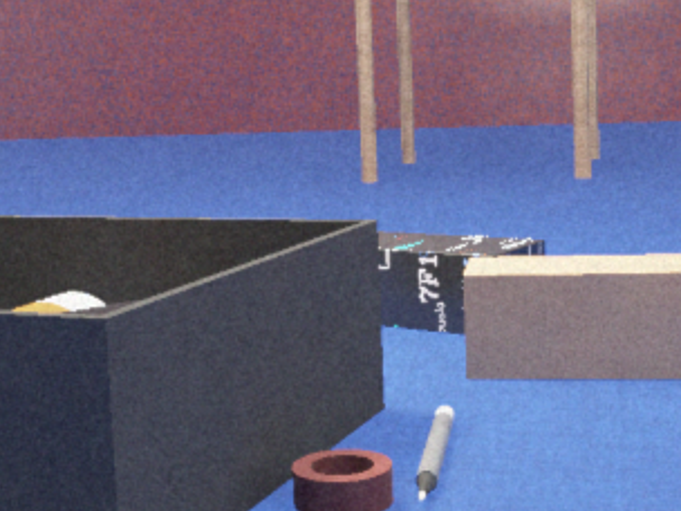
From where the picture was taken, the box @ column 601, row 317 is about 836 mm away.
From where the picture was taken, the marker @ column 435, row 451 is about 672 mm away.
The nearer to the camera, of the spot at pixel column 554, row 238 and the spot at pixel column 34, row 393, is the spot at pixel column 34, row 393.
